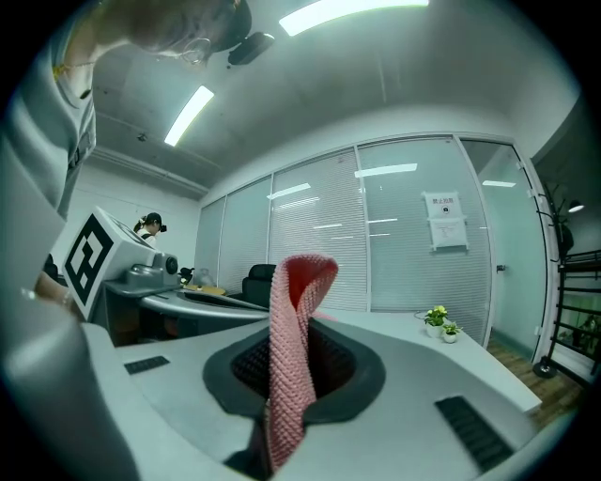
In this image, the depth of the surface at [236, 273] is roughly 1.78 m.
The range from the camera to the pink cloth at [289, 319] is 0.08 m.
The actual distance between the pink cloth at [289, 319] and the surface at [181, 172] is close to 3.46 m.
As far as I can tell, the surface at [359, 198] is 1.17 m from the camera.
